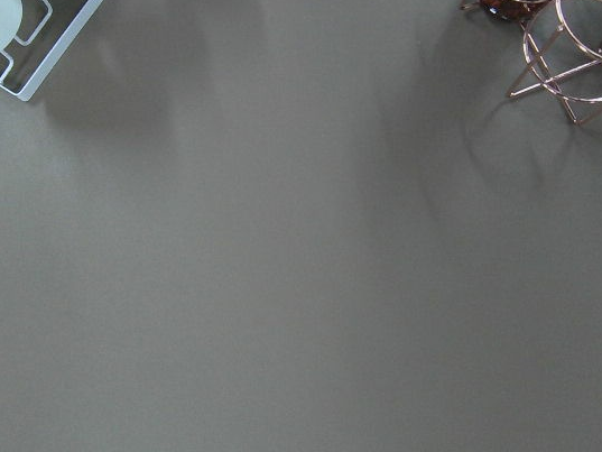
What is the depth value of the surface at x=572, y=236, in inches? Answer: 16.4 inches
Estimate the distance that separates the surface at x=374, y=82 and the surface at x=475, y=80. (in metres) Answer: 0.084 metres
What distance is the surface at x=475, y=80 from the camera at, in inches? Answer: 17.4 inches
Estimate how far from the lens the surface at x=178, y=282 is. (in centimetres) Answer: 42.6 centimetres
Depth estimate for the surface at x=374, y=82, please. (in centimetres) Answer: 44.6 centimetres
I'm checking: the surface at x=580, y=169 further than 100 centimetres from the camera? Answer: no
